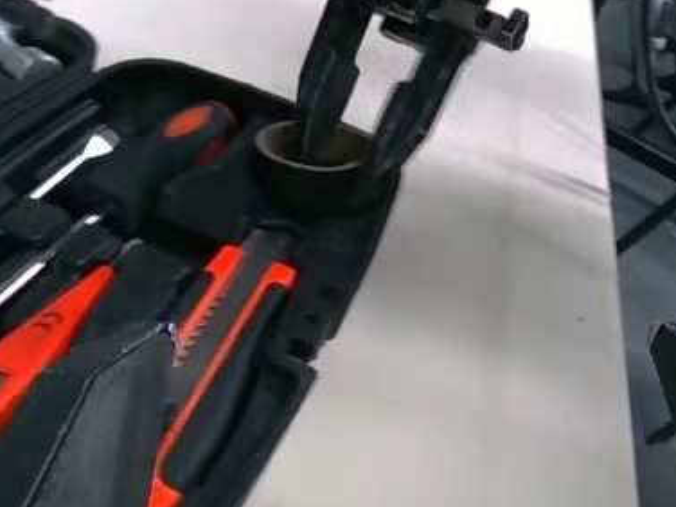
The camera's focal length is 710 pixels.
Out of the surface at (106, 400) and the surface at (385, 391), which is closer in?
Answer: The surface at (106, 400)
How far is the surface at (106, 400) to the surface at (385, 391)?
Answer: 17.3 cm
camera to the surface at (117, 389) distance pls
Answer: 8.1 cm
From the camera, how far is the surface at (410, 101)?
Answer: 27.0 cm
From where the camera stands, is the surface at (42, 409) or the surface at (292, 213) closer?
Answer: The surface at (42, 409)
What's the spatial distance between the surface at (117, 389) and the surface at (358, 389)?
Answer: 16.6 cm
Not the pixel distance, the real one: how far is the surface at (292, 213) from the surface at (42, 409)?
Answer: 20.9 cm
